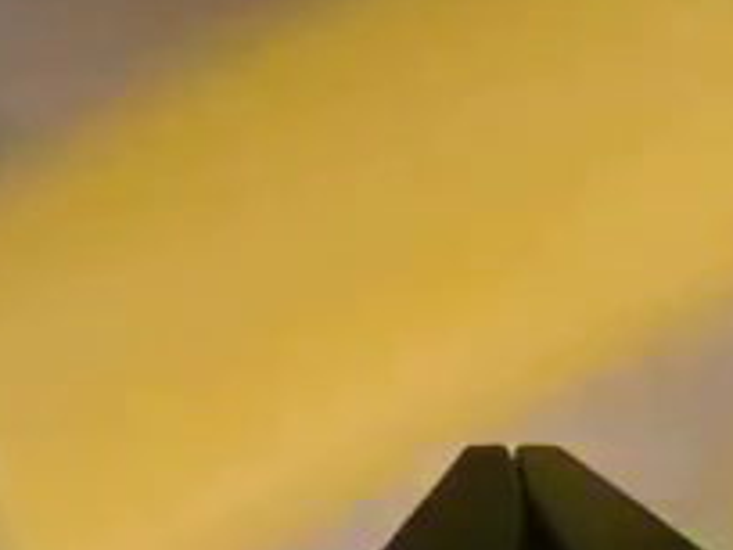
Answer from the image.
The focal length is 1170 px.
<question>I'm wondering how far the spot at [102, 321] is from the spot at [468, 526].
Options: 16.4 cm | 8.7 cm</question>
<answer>8.7 cm</answer>
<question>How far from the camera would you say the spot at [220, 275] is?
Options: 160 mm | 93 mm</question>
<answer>160 mm</answer>
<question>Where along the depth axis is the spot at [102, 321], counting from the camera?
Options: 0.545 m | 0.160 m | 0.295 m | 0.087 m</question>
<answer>0.160 m</answer>
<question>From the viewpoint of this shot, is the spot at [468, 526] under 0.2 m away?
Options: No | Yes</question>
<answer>Yes</answer>
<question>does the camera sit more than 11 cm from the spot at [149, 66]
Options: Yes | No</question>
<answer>Yes</answer>
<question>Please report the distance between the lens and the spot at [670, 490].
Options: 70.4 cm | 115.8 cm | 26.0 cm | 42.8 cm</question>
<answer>26.0 cm</answer>
